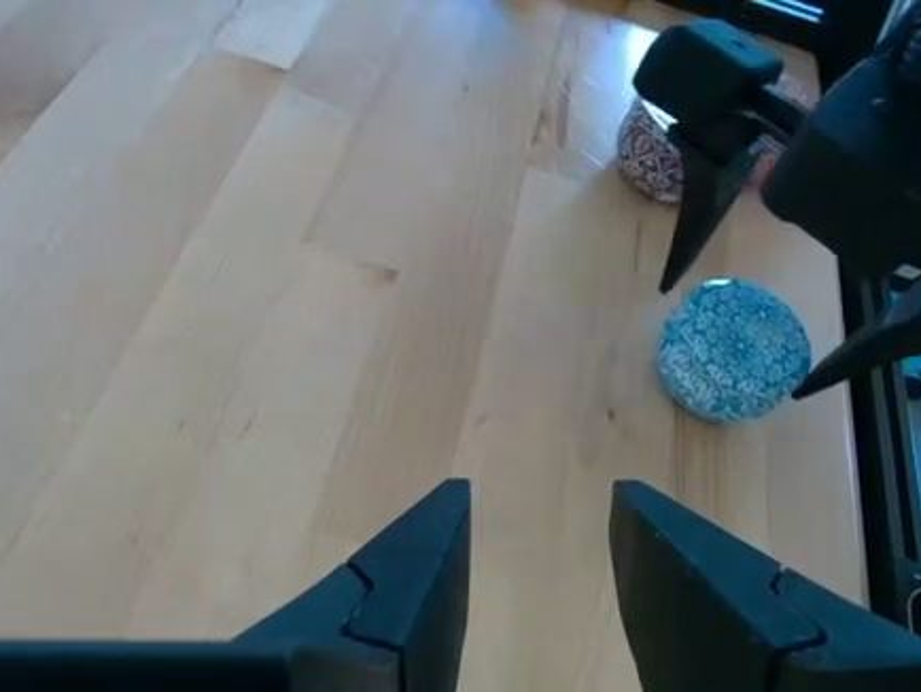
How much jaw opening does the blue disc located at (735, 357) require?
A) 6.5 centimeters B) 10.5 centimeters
A
